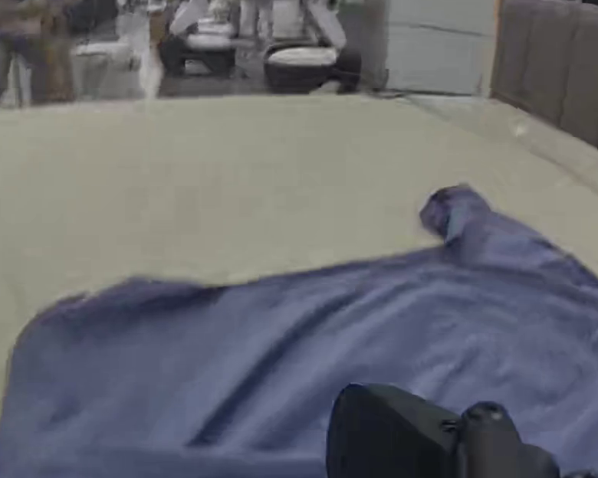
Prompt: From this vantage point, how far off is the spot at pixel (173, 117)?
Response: 90.2 centimetres.

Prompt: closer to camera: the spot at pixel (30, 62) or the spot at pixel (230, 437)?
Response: The spot at pixel (230, 437).

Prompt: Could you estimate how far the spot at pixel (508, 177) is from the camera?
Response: 78.5 centimetres.

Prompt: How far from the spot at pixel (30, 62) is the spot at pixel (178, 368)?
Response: 242.6 centimetres.

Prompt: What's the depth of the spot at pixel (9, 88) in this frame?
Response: 203.2 centimetres.

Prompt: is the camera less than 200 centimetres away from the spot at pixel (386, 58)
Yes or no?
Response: No.

